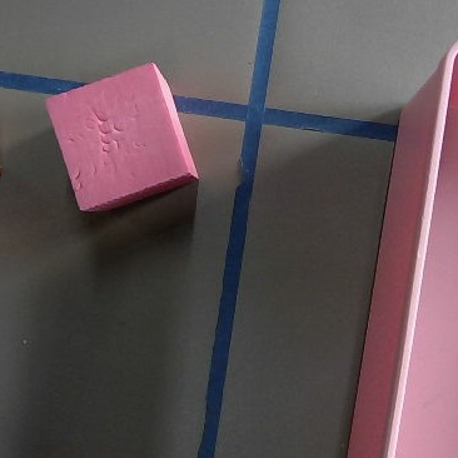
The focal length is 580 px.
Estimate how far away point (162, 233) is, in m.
0.354
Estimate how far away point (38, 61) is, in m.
0.359
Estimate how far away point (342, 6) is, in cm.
35.7
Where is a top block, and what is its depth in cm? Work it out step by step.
Position in the image: (123, 142)
Endpoints: (102, 80), (141, 198)
Size in the image = sqrt((141 - 102)^2 + (198 - 80)^2) = 124 px
Physical size: about 6.4 cm
Distance = focal length * physical size / size in the image = 580 * 6.4 / 124 = 29.9 cm
